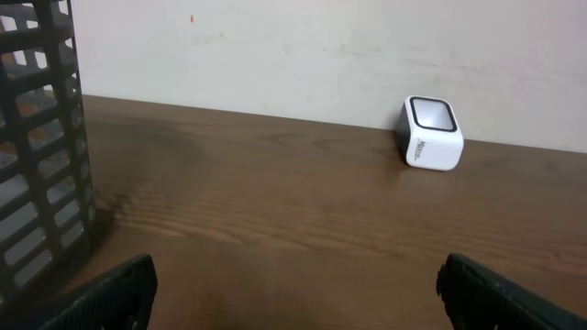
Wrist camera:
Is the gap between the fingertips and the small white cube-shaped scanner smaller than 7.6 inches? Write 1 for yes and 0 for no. 0
